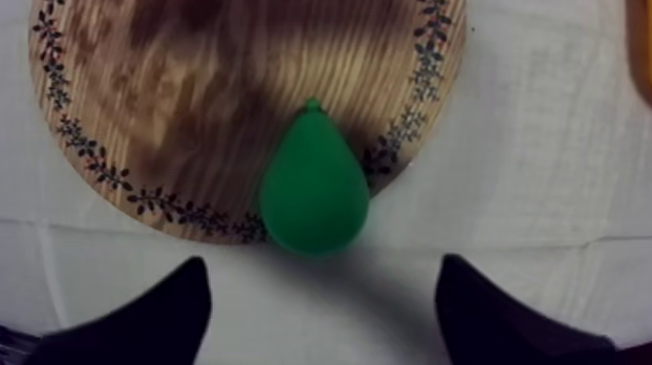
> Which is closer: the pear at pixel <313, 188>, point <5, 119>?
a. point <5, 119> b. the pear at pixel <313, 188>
b. the pear at pixel <313, 188>
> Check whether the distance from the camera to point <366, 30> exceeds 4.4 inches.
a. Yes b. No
a. Yes
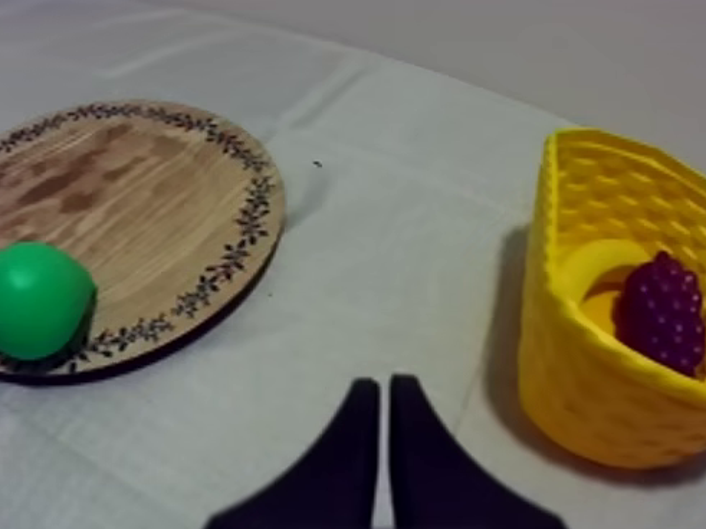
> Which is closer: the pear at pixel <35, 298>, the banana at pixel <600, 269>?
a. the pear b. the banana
a. the pear
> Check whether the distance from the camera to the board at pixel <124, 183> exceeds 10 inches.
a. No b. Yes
b. Yes
